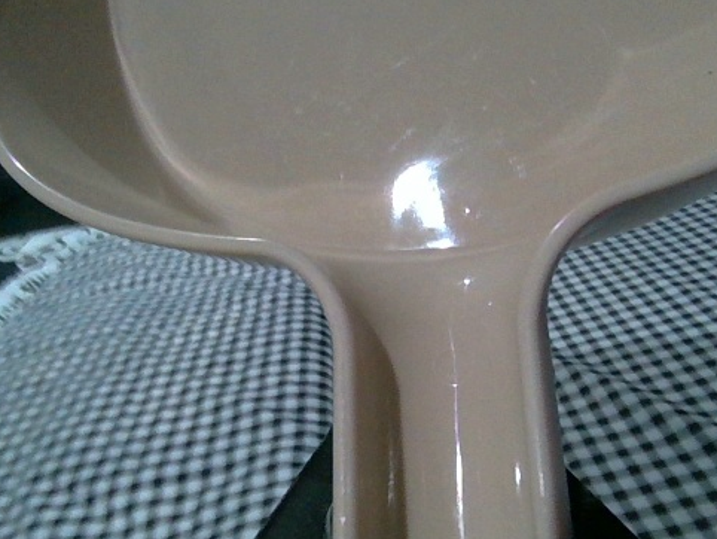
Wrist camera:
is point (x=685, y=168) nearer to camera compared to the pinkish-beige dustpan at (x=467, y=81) Yep.
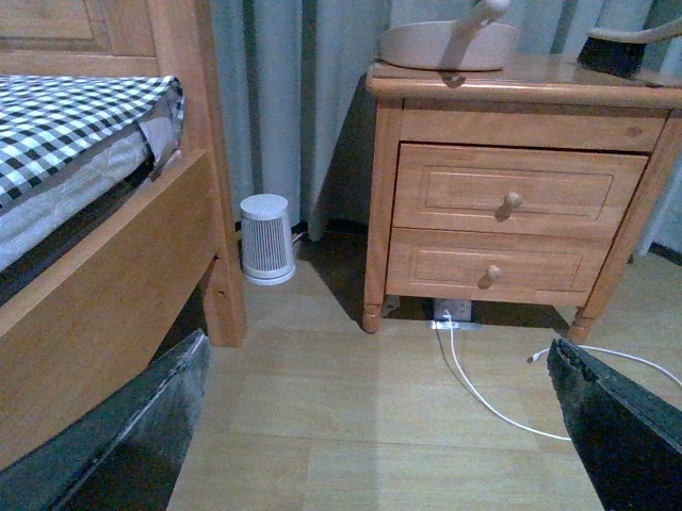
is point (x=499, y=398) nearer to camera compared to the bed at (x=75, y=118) Nope.
